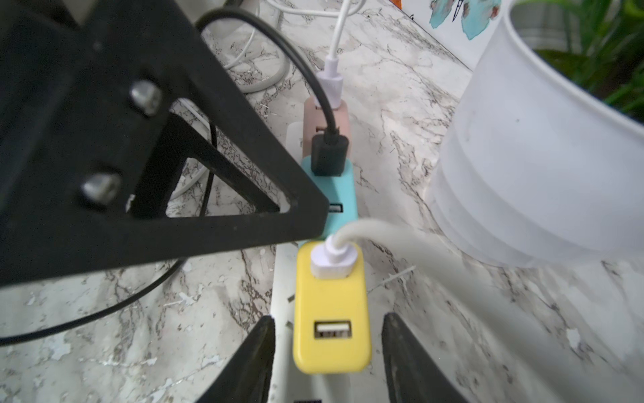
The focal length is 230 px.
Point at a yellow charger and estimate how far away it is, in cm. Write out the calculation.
Pixel: (332, 332)
Edge pixels: (294, 307), (367, 307)
Size in the image = 367 − 294 = 73 px
Real size ≈ 2.4 cm
Depth = focal length × real size ÷ size in the image = 230 × 2.4 ÷ 73 = 7.6 cm
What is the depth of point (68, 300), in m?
0.133
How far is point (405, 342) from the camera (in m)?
0.076
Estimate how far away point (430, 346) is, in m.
0.136
